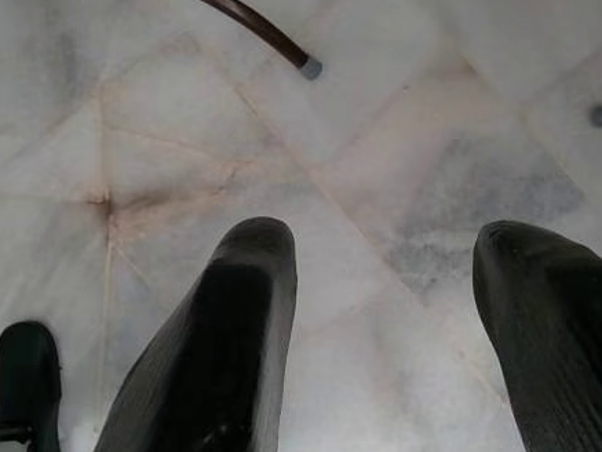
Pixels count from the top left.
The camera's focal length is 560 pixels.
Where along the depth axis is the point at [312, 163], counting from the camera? 0.702 meters
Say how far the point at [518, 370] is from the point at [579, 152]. 0.719 meters
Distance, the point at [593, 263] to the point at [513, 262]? 0.012 meters
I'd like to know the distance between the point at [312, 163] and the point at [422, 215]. 0.155 meters
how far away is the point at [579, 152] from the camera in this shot 0.713 meters
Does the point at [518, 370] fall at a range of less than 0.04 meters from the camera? no
